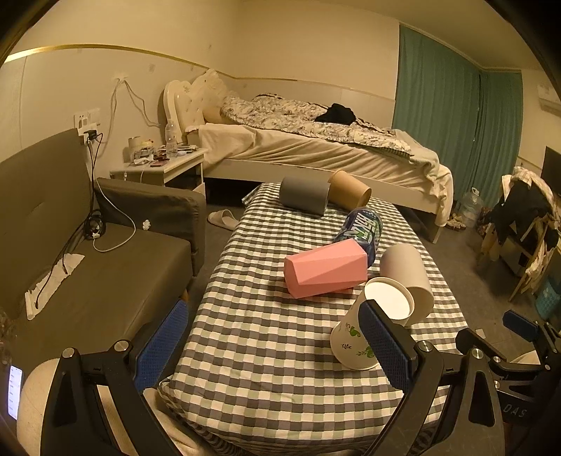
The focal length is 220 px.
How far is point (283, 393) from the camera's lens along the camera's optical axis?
160 mm

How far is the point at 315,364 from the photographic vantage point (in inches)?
7.35

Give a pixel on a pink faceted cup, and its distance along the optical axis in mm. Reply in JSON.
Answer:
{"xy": [324, 268], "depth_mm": 239}

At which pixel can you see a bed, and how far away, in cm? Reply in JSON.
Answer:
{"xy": [316, 154], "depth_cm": 121.5}

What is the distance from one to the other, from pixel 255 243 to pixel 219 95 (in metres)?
1.980

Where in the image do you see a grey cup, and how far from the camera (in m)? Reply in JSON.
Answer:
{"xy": [305, 195], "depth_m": 0.425}

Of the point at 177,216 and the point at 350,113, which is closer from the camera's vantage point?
the point at 177,216

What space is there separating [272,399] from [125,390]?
15.7 centimetres

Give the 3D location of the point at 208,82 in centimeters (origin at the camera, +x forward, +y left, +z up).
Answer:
(146.9, 56.9, 138.8)

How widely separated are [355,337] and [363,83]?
290.5 cm

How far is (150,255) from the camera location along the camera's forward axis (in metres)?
0.593

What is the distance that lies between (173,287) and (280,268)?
45.3cm

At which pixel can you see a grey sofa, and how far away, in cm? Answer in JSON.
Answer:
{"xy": [105, 281], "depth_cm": 47.5}

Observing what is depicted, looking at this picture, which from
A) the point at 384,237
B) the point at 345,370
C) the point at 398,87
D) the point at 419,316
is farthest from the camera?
the point at 398,87

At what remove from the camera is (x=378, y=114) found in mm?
2148

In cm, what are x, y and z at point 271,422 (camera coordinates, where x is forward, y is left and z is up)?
(13.6, 0.1, -15.5)

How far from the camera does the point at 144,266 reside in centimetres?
55.4

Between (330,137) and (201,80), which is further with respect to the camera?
(201,80)

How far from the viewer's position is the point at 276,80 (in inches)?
83.66

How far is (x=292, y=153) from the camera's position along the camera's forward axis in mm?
1236

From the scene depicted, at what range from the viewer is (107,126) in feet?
2.402
